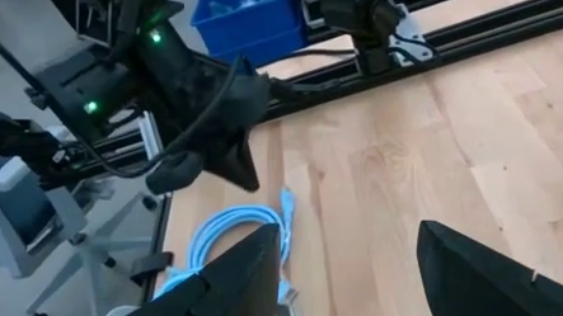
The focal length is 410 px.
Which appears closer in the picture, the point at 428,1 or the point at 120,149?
the point at 120,149

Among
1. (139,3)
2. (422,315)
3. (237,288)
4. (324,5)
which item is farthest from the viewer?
(324,5)

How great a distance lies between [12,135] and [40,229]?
0.694m

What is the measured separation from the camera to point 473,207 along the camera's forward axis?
0.447 m

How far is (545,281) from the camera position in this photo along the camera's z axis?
67mm

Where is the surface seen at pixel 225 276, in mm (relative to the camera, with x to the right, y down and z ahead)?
(-10, 21, 72)

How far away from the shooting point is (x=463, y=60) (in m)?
0.623

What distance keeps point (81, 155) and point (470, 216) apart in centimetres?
68.4

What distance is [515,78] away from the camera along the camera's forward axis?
21.97 inches

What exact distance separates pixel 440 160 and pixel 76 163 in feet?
2.101

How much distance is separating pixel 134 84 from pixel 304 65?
1.430ft

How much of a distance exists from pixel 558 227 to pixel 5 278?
2378mm

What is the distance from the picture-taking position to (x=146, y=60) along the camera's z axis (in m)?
0.385

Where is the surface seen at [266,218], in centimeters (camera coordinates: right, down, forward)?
(-1.9, 8.0, 53.7)

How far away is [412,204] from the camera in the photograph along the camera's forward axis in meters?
0.479

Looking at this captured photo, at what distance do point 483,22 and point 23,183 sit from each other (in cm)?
122.0

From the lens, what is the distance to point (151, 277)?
550mm

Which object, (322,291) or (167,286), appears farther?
(167,286)

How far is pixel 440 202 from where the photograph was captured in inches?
18.41

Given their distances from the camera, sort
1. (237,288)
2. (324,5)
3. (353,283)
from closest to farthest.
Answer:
(237,288) < (353,283) < (324,5)

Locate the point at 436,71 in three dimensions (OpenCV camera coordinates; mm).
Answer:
(242, -134, 626)

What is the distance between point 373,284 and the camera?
429mm
